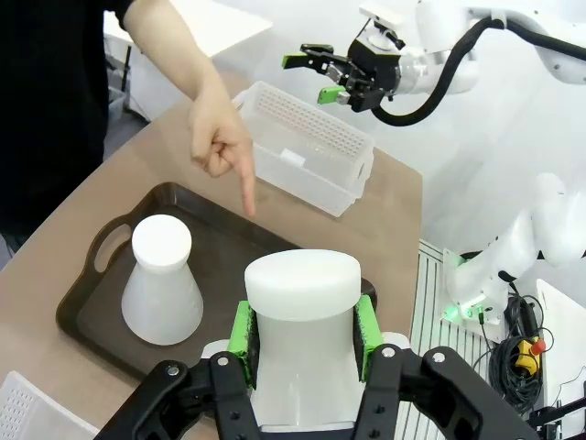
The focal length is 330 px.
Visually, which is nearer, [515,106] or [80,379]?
[80,379]

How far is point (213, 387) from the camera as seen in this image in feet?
0.300

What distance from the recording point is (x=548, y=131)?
4.077 ft

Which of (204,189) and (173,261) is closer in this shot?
(173,261)

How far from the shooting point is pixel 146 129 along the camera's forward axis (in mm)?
573

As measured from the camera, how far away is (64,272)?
37.3 cm

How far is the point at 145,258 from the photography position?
253 mm

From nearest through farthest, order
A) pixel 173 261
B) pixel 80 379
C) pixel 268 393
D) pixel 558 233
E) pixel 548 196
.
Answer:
pixel 268 393 → pixel 173 261 → pixel 80 379 → pixel 558 233 → pixel 548 196

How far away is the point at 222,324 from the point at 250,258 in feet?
0.380

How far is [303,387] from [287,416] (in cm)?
1.9

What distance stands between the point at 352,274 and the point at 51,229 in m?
0.463

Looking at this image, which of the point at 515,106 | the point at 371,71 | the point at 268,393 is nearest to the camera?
the point at 268,393

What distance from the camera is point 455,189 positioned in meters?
1.628

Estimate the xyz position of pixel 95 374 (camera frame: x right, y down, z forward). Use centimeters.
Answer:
(-23.6, 18.0, 32.0)

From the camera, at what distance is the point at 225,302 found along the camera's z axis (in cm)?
43.7

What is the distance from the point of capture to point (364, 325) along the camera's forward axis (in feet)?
0.399

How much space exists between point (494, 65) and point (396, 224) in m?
1.096

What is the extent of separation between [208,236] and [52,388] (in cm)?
31.1

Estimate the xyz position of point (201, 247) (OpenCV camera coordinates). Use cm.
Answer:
(-13.2, 3.3, 47.4)

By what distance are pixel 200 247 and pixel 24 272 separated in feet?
0.880

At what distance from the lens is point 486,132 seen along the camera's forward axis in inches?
54.60

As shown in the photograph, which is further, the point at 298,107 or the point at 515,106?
the point at 515,106

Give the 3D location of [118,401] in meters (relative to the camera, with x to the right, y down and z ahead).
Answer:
(-0.203, 0.206, 0.312)
